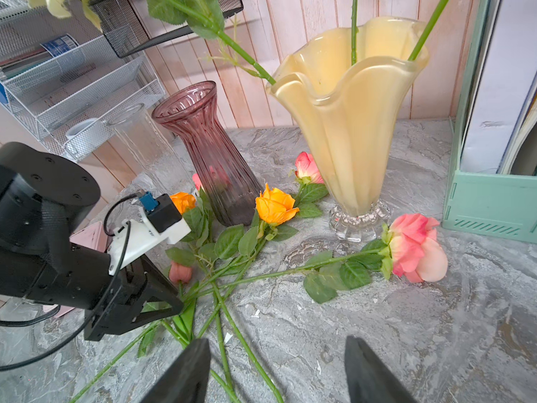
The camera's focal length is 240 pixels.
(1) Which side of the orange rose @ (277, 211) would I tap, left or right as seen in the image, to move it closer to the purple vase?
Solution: Right.
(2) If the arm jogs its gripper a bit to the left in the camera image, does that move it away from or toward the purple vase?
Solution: Toward.
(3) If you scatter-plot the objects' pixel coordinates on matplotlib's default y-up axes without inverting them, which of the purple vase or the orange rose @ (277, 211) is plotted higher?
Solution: The orange rose.
